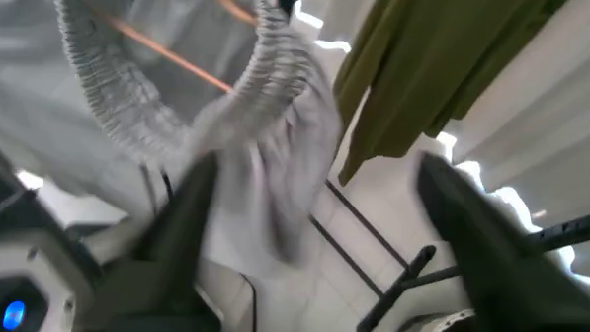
(1) What is the distance between the camera and point [291, 300]? Report lengths in cm. Roughly is fine. Format: JSON
Solution: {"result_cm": 100}
(2) Compare point [536, 88] with point [43, 310]: which one is closer to the camera? Format: JSON
Solution: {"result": "point [43, 310]"}
(3) Distance of point [543, 90] relative to point [43, 310]? Report lengths in cm. Roughly is fine. Format: JSON
Solution: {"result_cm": 133}
(4) Estimate the camera's range to point [359, 331]. Report lengths in cm. Roughly is fine. Format: JSON
Solution: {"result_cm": 98}
